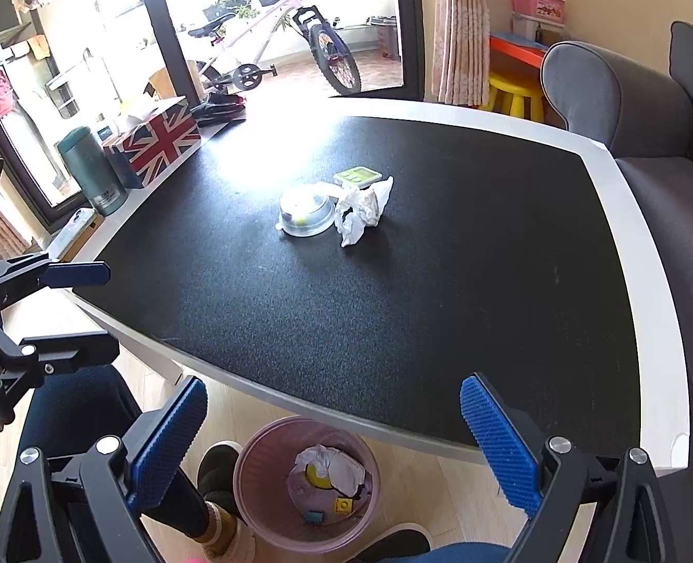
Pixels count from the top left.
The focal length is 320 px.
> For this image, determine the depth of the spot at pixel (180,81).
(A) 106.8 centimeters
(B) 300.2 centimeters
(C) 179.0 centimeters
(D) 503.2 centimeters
(A) 106.8 centimeters
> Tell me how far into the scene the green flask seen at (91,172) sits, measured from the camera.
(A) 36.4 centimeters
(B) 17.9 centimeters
(A) 36.4 centimeters
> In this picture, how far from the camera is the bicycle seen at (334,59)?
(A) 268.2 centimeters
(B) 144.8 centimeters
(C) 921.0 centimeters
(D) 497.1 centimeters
(B) 144.8 centimeters
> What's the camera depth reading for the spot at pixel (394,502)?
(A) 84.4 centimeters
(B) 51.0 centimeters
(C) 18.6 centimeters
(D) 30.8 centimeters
(B) 51.0 centimeters
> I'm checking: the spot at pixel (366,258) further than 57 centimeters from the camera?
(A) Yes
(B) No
(B) No
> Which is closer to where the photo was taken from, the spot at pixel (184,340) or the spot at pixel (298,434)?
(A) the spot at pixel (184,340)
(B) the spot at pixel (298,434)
(A) the spot at pixel (184,340)
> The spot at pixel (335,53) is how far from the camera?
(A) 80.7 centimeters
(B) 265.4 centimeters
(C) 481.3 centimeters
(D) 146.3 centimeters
(D) 146.3 centimeters
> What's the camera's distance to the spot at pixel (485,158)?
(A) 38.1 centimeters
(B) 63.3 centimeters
(A) 38.1 centimeters
